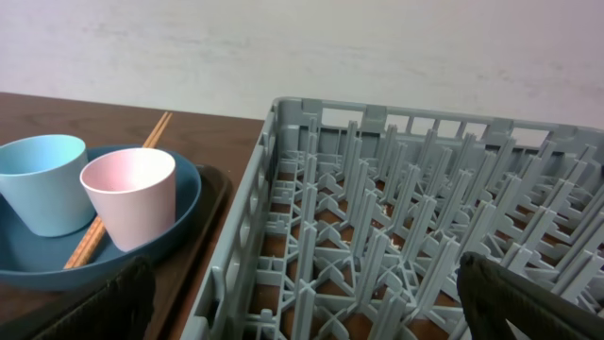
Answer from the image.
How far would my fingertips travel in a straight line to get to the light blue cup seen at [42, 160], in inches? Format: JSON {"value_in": 13.1}
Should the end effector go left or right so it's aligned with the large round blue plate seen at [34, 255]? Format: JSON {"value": "left"}
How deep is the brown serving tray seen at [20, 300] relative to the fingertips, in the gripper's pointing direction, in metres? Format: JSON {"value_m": 0.110}
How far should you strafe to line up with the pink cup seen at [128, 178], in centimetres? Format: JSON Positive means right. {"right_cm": -17.1}
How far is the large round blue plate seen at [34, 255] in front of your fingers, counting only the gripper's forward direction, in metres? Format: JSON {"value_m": 0.153}
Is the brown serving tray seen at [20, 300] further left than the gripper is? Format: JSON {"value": true}
